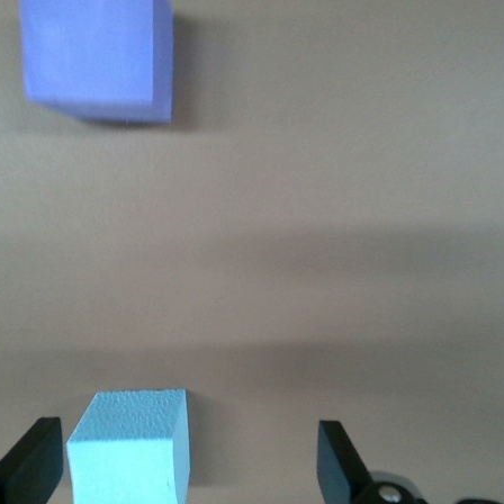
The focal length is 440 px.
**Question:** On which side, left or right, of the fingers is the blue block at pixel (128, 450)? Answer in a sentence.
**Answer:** To grasp the blue block at pixel (128, 450), the jaws have to slide left.

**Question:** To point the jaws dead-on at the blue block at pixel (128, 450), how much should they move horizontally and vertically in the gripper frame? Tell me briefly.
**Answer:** The gripper should go 1.5 inches left and 1.6 inches down.

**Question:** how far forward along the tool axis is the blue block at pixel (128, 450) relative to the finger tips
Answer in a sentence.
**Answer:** The along-axis distance from the fingertips to the blue block at pixel (128, 450) works out to 2.3 inches.

